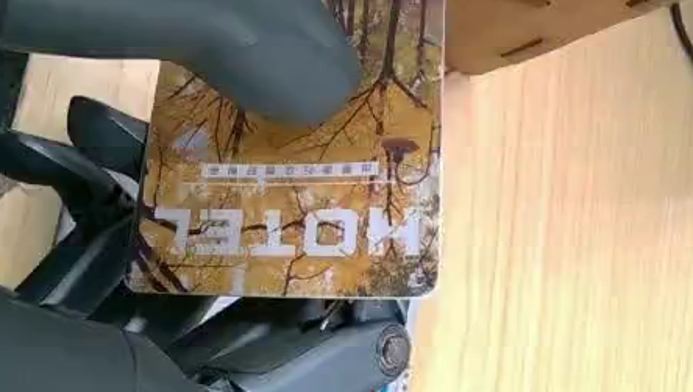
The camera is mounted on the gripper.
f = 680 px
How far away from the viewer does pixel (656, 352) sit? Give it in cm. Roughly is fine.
35 cm

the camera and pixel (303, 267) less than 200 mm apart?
Yes

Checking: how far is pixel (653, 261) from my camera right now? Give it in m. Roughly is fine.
0.35 m

